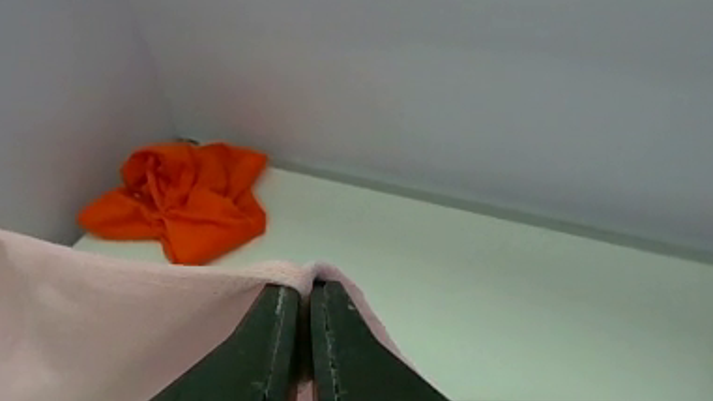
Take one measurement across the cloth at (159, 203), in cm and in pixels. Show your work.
Physical span ≈ 24.2 cm
Opposite edges: (92, 203), (257, 203)
Span in pixels = 257 - 92 = 165 px
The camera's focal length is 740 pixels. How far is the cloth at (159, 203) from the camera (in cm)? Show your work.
Distance = focal length * physical span / span in pixels = 740 * 24.2 / 165 = 108.5 cm
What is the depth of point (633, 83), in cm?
75.5
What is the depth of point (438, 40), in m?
0.852
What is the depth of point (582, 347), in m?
0.755
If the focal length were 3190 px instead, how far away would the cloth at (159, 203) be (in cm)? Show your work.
Distance = focal length * physical span / span in pixels = 3190 * 24.2 / 165 = 467.9 cm
